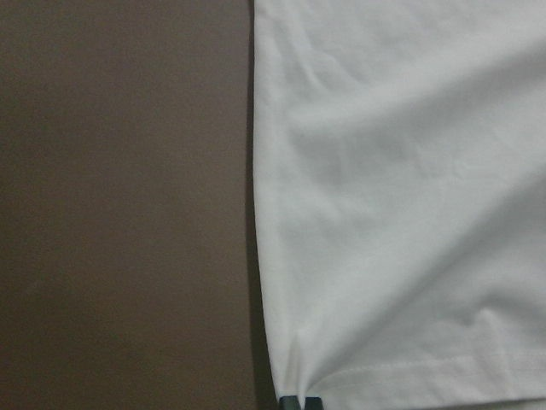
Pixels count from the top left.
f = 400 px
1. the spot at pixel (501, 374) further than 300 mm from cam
No.
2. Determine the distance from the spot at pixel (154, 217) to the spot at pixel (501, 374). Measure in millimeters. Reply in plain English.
It comes to 173 mm.
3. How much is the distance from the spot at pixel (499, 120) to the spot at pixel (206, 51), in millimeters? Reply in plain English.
It comes to 152 mm.
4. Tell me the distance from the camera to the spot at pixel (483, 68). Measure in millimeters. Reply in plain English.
That's 204 mm.
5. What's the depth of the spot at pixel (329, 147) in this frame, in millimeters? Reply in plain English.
It's about 186 mm away.
